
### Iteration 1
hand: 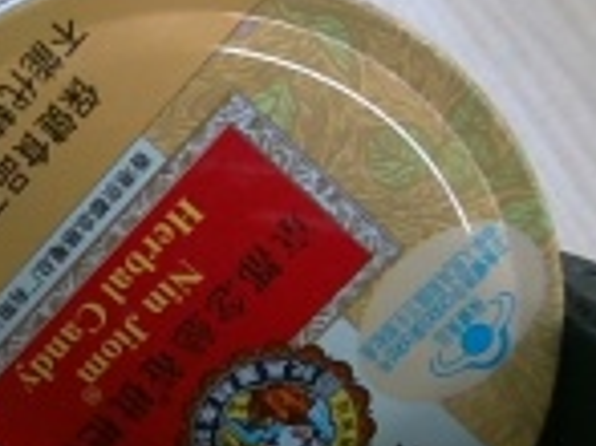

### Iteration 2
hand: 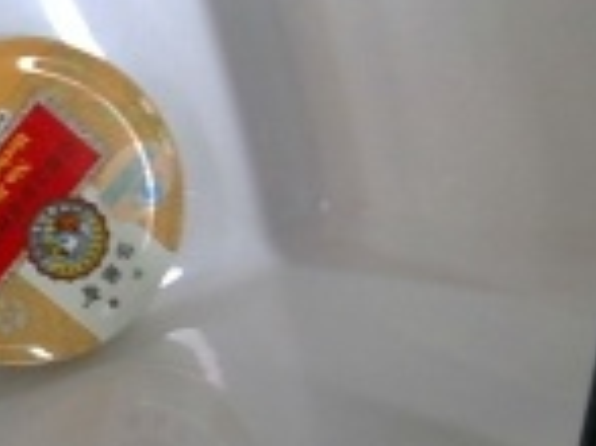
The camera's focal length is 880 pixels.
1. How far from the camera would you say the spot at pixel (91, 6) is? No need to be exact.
~21 cm
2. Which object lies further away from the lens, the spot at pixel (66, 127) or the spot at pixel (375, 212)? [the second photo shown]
the spot at pixel (375, 212)
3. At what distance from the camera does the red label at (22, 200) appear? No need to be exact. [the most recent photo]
~19 cm
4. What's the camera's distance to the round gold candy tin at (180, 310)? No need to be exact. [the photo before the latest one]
~8 cm
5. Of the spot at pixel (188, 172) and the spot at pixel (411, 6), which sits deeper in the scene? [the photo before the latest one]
the spot at pixel (411, 6)
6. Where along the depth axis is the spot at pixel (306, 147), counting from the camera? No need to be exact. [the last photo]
~23 cm
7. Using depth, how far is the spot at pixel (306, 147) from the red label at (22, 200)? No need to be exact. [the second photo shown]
~8 cm
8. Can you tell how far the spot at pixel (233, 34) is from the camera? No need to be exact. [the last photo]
~22 cm
